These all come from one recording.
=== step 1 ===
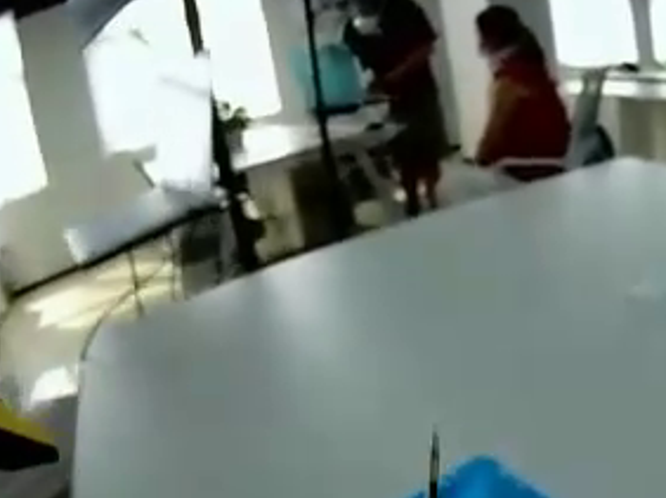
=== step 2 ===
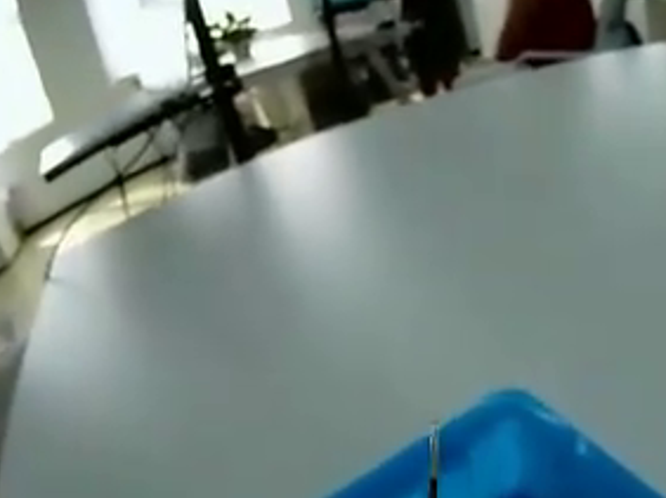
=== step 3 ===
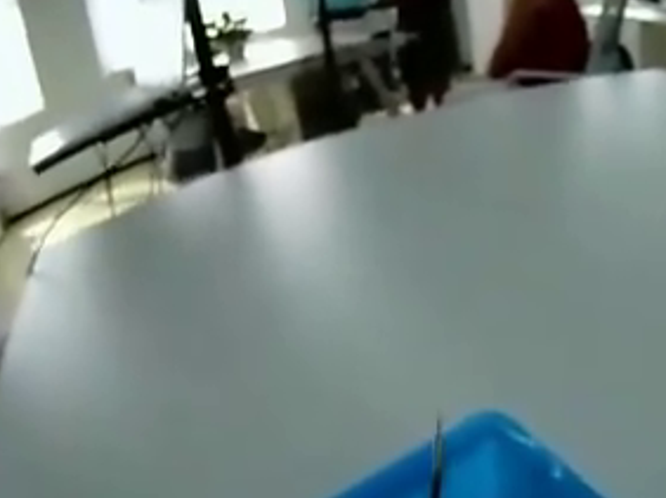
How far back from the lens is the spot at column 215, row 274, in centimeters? Its depth is about 41 centimetres.
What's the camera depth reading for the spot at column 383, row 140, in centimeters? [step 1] The spot at column 383, row 140 sits about 232 centimetres away.
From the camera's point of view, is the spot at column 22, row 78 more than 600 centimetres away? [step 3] No.
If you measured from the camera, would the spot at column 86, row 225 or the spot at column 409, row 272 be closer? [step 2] Closer: the spot at column 409, row 272
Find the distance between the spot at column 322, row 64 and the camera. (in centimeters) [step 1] 192 centimetres or so.
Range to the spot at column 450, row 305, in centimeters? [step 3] That's 31 centimetres.
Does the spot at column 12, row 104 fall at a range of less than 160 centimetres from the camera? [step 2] No.
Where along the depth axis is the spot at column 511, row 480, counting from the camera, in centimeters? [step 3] Estimated at 15 centimetres.
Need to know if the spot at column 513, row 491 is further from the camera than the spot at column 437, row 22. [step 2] No.
